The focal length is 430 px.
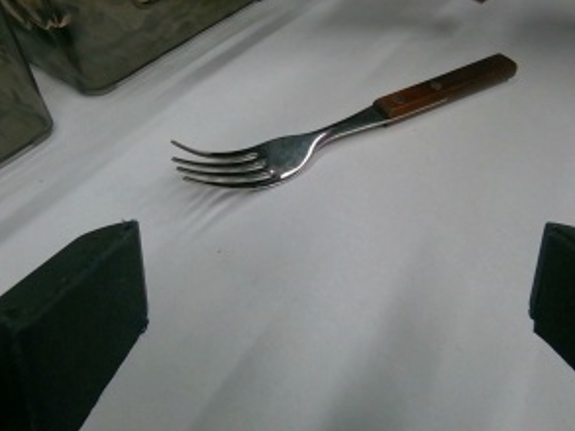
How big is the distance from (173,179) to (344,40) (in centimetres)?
14.6

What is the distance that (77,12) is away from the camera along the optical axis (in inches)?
7.11

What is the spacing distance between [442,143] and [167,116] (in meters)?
0.133

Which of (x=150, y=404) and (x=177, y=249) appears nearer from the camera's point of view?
(x=150, y=404)

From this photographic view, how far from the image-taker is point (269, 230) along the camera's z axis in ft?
0.549

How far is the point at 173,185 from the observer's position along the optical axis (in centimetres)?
17.8

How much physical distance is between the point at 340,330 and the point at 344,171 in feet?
0.245

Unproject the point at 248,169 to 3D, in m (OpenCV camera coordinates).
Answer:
(-0.017, -0.020, 0.185)

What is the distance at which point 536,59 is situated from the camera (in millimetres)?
260

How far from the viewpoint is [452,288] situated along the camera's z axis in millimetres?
156

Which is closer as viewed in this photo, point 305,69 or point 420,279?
point 420,279

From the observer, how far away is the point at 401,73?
241 mm

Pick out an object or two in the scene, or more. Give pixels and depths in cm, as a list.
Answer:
- fork [320,136]: 19.7 cm

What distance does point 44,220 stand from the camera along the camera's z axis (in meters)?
0.164

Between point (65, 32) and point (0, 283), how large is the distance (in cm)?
11.0

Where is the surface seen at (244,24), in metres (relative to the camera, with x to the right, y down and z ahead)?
(-0.026, -0.118, 0.261)

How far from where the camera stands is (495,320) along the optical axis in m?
0.149
